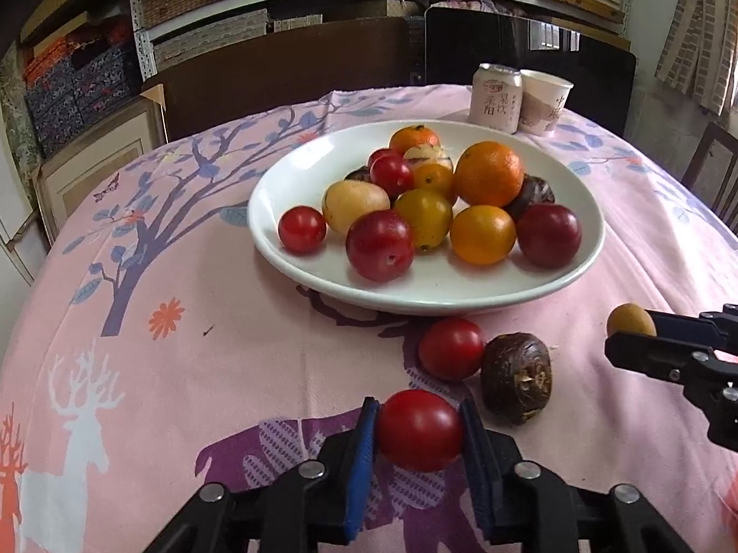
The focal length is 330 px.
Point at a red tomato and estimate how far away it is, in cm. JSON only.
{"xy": [419, 430], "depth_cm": 10.5}
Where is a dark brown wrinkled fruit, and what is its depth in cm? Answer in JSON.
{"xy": [516, 377], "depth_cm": 13.2}
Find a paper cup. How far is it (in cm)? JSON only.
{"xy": [547, 108], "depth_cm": 33.6}
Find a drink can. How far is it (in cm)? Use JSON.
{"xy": [495, 103], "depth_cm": 32.8}
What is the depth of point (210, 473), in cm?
12.6
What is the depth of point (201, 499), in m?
0.061
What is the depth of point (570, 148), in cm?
34.9
